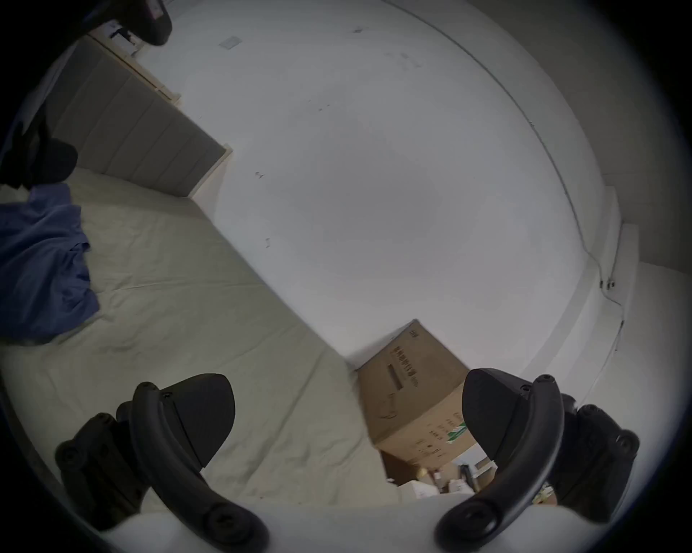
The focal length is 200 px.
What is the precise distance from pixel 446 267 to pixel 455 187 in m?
0.511

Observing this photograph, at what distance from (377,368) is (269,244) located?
0.929 m

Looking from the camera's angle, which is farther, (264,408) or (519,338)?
(519,338)

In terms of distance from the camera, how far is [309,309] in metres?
1.143

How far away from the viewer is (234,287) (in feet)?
2.412

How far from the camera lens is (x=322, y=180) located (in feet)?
3.442

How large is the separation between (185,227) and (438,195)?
132.0cm

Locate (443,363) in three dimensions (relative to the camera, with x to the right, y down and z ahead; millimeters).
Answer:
(423, 373, 771)

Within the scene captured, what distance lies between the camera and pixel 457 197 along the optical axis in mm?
1095

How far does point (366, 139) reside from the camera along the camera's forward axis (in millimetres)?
1027

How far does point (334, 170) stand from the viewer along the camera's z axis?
104.4 cm

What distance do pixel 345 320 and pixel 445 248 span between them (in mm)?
734

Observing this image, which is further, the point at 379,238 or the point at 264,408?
the point at 379,238

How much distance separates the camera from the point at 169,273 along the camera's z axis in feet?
1.474

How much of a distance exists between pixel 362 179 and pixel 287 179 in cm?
41.9

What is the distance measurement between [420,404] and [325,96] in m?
1.724

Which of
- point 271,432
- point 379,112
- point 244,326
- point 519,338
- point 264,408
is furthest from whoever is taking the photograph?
point 519,338

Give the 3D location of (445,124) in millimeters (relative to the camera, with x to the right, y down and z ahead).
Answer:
(675, -1036, 1026)

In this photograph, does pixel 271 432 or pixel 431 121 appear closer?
pixel 271 432

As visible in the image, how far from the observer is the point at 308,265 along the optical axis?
110.9 centimetres

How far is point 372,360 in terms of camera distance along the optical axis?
3.934 feet

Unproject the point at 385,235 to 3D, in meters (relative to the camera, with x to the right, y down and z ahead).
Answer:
(0.219, -0.232, 1.108)

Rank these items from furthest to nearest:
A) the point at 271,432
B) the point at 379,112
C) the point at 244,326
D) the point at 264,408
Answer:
1. the point at 379,112
2. the point at 244,326
3. the point at 264,408
4. the point at 271,432
